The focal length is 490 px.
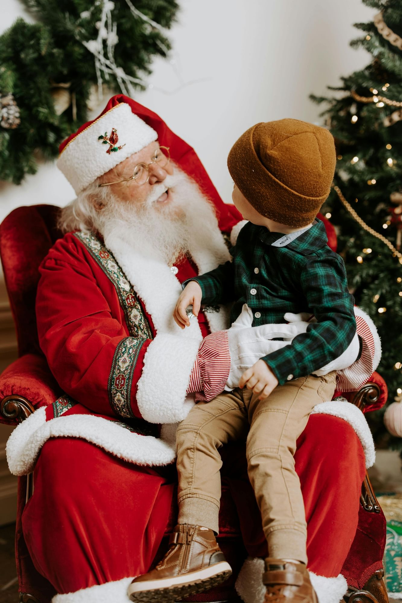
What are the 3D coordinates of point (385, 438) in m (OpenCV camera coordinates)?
(1.02, 0.76, 2.70)

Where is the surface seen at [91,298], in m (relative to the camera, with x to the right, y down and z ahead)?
(-0.38, -0.01, 1.71)

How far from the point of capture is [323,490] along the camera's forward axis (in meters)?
1.30

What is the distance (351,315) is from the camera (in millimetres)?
1299

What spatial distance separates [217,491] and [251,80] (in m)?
2.48

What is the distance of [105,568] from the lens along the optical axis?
4.03 ft

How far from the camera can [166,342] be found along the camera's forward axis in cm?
151

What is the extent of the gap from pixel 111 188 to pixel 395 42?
4.66ft

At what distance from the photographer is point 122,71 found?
7.91 feet

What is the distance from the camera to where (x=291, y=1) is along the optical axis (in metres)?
2.94

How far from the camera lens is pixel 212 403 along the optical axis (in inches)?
58.5

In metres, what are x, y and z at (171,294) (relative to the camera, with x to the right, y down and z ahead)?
(-0.11, -0.03, 1.77)

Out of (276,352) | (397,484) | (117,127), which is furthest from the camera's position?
(397,484)

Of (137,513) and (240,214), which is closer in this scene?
(137,513)

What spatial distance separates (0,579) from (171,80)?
2634 mm

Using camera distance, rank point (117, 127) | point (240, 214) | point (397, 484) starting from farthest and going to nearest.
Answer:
point (397, 484) → point (240, 214) → point (117, 127)

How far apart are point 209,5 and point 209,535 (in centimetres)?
274

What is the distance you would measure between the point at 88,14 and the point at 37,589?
2336 millimetres

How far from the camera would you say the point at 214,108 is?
2.92 m

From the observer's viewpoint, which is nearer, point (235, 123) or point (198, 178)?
point (198, 178)

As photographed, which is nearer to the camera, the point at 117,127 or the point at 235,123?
the point at 117,127

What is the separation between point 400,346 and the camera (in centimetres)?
235

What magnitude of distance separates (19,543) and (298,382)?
37.9 inches
